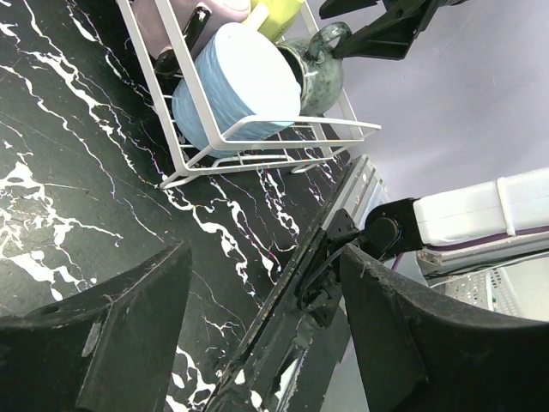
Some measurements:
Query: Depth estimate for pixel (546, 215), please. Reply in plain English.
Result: Pixel (546, 215) appears at a camera distance of 317 millimeters.
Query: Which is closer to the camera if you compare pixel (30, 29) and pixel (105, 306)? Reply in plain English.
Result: Depth-wise, of pixel (30, 29) and pixel (105, 306), the nearer is pixel (105, 306).
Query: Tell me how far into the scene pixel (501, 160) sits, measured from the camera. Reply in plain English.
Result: The range from the camera to pixel (501, 160) is 590 millimeters.
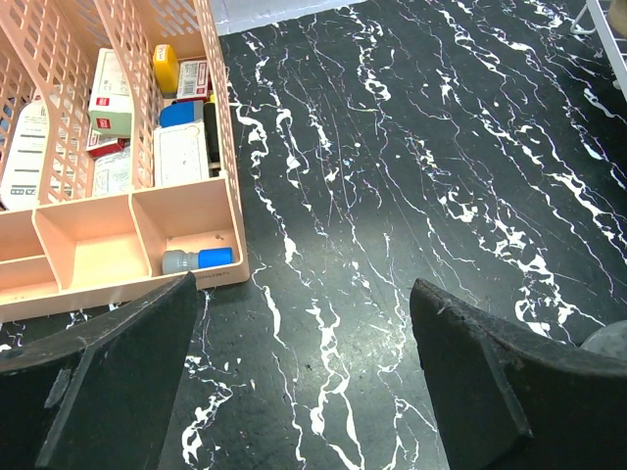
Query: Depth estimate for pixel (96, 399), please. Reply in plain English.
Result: Pixel (96, 399) appears at a camera distance of 80 millimeters.
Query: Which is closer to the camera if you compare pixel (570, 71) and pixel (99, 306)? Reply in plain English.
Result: Depth-wise, of pixel (570, 71) and pixel (99, 306), the nearer is pixel (99, 306).
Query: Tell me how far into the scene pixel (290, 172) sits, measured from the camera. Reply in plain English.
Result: The range from the camera to pixel (290, 172) is 438 millimeters.
